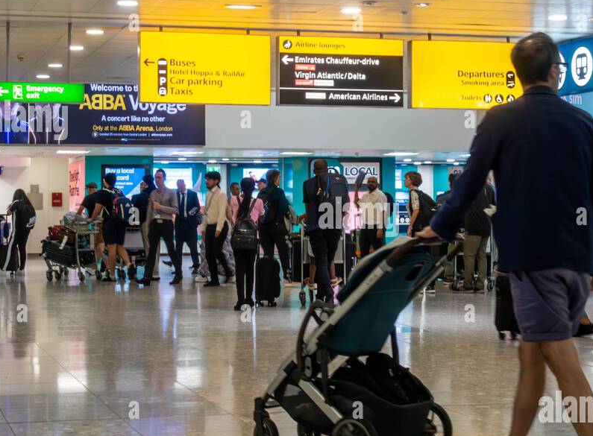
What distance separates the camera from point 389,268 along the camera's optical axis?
4.68 m

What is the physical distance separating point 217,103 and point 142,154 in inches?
659

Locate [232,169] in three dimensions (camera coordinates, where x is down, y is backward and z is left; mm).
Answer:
(-1504, -33705, 1987)

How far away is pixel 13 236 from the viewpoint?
21.2 m

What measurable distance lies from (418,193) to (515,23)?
9.50 ft

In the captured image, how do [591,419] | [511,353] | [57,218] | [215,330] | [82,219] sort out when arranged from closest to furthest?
1. [591,419]
2. [511,353]
3. [215,330]
4. [82,219]
5. [57,218]

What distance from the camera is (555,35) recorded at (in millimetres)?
16550

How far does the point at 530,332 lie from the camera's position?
14.0 feet

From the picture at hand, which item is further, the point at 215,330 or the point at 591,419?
the point at 215,330

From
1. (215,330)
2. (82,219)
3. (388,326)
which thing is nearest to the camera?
(388,326)

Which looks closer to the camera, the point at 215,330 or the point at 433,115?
the point at 215,330

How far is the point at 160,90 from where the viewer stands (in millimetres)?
15436

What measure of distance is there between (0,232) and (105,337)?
13.8 meters

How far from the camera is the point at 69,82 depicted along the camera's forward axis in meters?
17.7

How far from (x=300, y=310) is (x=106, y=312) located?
2.31 m

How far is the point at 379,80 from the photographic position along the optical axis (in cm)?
1568

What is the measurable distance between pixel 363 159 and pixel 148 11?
1671 cm

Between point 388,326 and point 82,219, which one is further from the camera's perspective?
point 82,219

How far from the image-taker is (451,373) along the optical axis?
7.67m

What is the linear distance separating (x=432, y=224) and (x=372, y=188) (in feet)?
39.0

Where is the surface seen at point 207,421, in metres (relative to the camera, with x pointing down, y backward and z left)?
(1.13, -5.96, 0.49)

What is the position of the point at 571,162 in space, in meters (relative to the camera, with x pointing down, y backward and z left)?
(-0.22, -4.26, -1.10)

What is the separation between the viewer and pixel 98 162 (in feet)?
105
